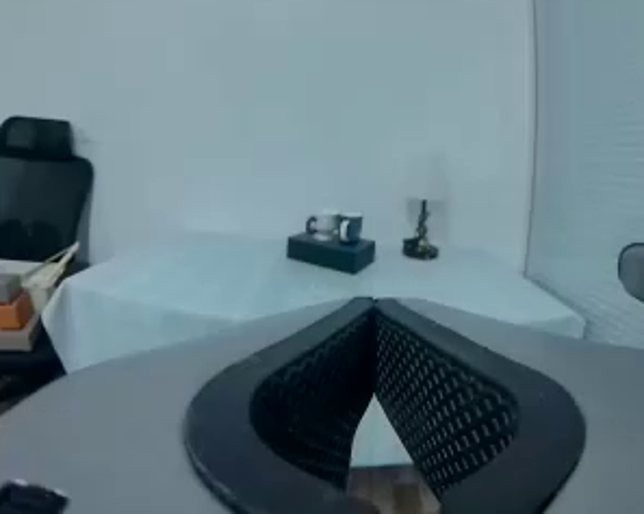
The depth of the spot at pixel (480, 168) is 111.0 centimetres.
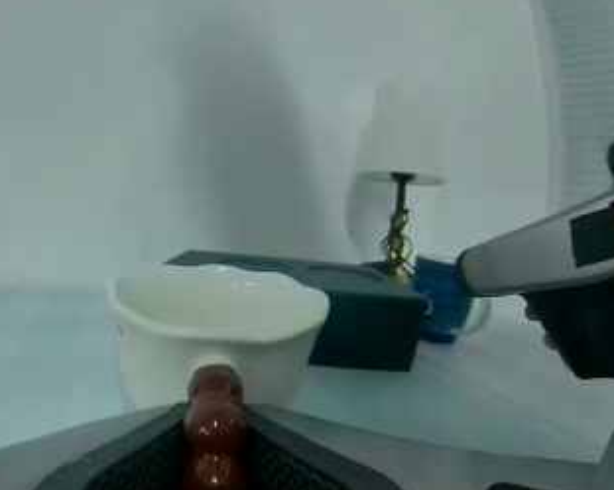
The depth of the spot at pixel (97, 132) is 33.1 centimetres.
